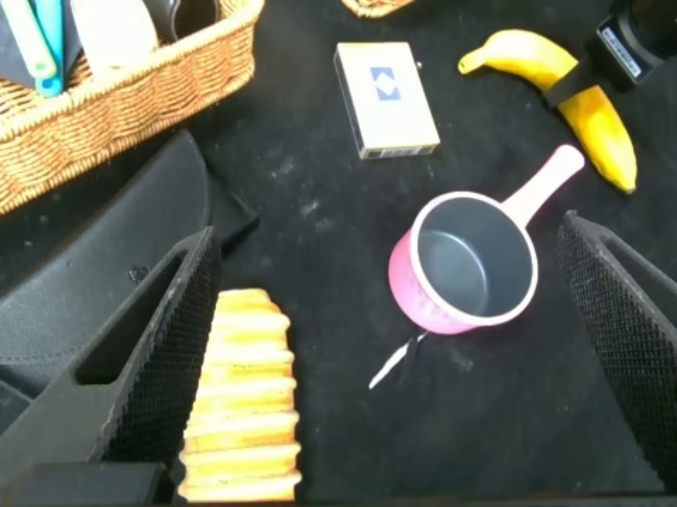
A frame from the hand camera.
<question>Report the depth value at the point at (71, 35). (Unit: meters)</question>
<answer>0.297m</answer>
<question>How far is the point at (406, 151) from me, looking through this camera (meters)?</question>
<answer>0.349m</answer>
<question>Range to the point at (145, 421) (meters)?</question>
<answer>0.080m</answer>
<question>Find the distance between the point at (553, 71) and the camera. (Unit: meters)</question>
<answer>0.387m</answer>
<question>If you measured from the camera, would the point at (255, 96) or the point at (147, 210) be closer?</question>
<answer>the point at (147, 210)</answer>
<question>Tell me how far it is between the point at (406, 151) and the point at (553, 71). (Unit: meters)</question>
<answer>0.161m</answer>
<question>Depth reading at the point at (86, 235) (meters)?</question>
<answer>0.242m</answer>
